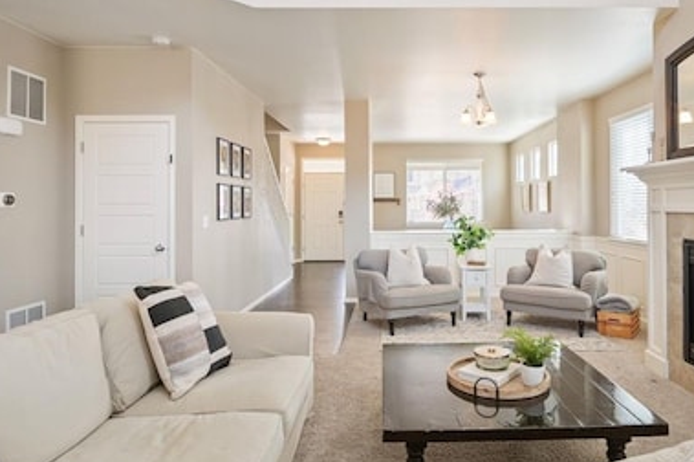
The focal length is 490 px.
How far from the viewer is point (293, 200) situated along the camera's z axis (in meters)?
10.9

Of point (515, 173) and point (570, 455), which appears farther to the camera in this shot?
point (515, 173)

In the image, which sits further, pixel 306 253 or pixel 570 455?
pixel 306 253

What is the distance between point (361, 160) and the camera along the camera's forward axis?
21.1 feet

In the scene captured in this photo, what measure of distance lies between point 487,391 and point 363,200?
4.36 m

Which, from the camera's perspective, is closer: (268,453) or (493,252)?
(268,453)

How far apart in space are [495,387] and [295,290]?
552cm

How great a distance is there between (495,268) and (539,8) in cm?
399

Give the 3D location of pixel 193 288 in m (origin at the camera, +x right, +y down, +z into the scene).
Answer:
(-0.78, 0.29, 2.67)

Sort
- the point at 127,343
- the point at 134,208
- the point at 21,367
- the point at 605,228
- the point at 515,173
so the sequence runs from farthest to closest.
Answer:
the point at 515,173 > the point at 605,228 > the point at 134,208 > the point at 127,343 > the point at 21,367

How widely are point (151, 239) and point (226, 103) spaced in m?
1.70

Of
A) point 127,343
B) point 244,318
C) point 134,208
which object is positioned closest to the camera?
point 127,343

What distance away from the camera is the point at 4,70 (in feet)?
12.5

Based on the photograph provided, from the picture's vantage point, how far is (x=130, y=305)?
2.43 m

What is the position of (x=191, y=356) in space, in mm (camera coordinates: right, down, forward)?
(-696, 564, 2371)

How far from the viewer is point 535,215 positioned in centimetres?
846

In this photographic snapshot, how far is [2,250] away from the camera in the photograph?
12.7 feet

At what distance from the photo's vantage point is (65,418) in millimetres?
1831

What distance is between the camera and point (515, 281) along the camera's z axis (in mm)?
5257

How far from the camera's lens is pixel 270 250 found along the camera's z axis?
24.2 feet

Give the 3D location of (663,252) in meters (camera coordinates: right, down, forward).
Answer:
(2.34, 0.15, 3.42)

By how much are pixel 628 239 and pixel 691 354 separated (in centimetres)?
237

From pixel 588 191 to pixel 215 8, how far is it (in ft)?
16.2
